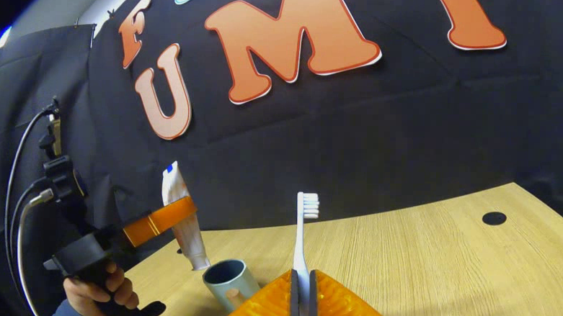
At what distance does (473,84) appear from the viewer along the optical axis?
0.32m

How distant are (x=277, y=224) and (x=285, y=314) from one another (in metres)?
0.52

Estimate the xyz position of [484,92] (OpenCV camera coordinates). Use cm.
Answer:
(39.6, -16.1, 31.2)

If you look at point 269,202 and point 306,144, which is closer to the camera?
point 306,144

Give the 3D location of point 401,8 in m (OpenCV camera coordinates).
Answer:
(0.225, -0.345, 0.322)

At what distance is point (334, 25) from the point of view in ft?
1.25

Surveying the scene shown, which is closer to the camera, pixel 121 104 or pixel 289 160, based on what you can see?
pixel 289 160

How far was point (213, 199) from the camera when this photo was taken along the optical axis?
2.150 feet

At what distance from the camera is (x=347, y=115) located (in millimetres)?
439

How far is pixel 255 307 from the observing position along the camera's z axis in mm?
90

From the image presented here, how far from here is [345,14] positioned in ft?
1.20

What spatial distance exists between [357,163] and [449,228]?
24.0 centimetres

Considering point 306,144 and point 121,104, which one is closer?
point 306,144

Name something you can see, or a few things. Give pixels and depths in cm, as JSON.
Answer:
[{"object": "white toothbrush", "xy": [300, 258], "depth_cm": 14.2}, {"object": "wooden handle", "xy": [234, 297], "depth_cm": 20.5}]

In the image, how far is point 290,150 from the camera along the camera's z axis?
51.2cm

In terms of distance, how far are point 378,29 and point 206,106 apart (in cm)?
44.9

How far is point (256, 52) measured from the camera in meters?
0.46

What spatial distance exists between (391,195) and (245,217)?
0.40 m
